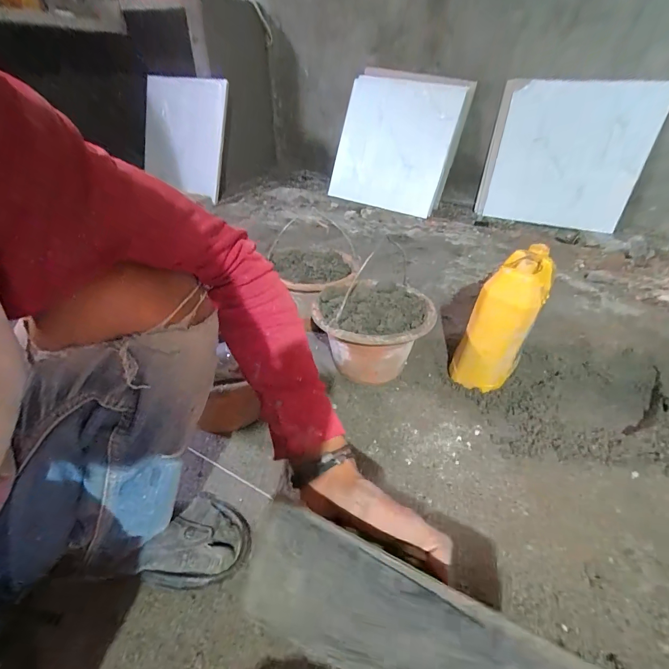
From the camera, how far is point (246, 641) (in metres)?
0.420

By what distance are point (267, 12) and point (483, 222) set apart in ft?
6.207

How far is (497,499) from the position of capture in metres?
0.573

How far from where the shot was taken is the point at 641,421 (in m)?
0.701

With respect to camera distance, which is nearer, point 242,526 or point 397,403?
point 242,526

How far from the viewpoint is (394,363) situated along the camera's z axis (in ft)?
2.355

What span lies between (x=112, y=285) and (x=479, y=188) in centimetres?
193.7

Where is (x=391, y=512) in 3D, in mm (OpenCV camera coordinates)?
(47, 145, 282)

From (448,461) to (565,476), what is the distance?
19.2 centimetres

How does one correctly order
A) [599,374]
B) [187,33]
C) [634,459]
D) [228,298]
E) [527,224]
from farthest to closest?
[187,33] → [527,224] → [599,374] → [634,459] → [228,298]

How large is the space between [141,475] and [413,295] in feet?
1.988

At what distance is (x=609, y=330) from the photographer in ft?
3.249

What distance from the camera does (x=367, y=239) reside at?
1502 mm

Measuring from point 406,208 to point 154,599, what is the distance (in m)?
2.238

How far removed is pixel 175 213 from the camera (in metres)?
0.270

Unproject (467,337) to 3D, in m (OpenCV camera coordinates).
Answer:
(0.278, 0.007, 0.729)

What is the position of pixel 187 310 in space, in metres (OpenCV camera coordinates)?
(-0.117, -0.019, 0.275)

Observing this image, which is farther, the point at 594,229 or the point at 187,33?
the point at 187,33

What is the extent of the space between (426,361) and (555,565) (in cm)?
44.2

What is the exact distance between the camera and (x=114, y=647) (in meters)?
0.412

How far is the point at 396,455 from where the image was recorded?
2.092 ft

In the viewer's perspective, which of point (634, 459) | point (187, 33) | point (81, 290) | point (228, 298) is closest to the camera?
point (81, 290)

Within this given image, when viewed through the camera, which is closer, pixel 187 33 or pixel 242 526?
pixel 242 526
